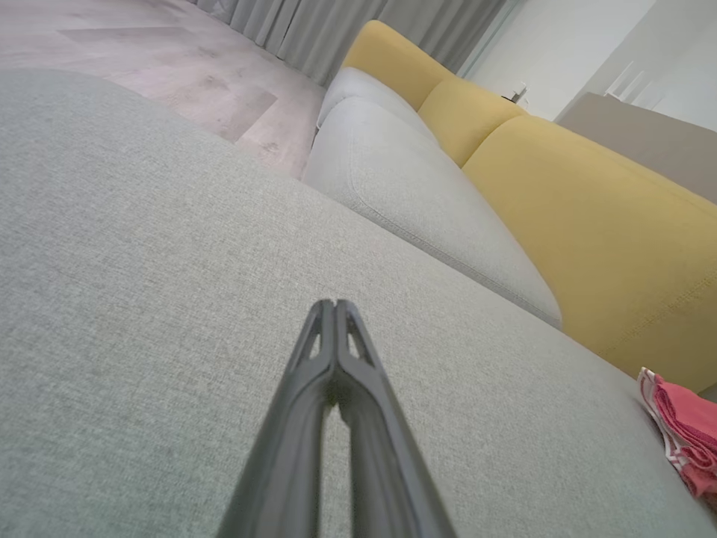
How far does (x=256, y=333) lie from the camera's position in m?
0.193

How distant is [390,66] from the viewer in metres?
2.535

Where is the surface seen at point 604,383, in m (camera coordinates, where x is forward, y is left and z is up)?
(0.442, -0.293, -0.137)

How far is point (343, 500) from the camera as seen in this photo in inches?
6.07

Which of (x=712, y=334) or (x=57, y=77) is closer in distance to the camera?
(x=57, y=77)

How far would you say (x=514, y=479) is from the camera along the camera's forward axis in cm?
22.3

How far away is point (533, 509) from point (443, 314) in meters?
0.156

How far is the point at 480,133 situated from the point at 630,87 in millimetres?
658

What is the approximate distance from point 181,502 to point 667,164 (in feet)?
4.978

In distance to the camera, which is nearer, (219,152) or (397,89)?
(219,152)

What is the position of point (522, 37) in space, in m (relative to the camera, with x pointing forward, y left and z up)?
(2.511, -1.084, 1.536)

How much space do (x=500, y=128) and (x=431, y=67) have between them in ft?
4.187

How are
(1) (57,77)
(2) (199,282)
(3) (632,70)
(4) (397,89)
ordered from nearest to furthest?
(2) (199,282)
(1) (57,77)
(3) (632,70)
(4) (397,89)

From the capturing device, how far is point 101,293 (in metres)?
0.159

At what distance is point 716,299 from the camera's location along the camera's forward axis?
659mm

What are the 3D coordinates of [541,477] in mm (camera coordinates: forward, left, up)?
(237, -120, -137)

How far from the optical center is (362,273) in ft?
0.998

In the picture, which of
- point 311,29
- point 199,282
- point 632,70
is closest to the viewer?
point 199,282

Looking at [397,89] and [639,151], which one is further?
[397,89]

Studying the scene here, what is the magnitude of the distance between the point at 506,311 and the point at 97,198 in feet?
1.357

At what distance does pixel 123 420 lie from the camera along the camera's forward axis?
12.8cm

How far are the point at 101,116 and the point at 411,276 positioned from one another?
30.1 centimetres

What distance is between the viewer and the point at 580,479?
26.0 centimetres
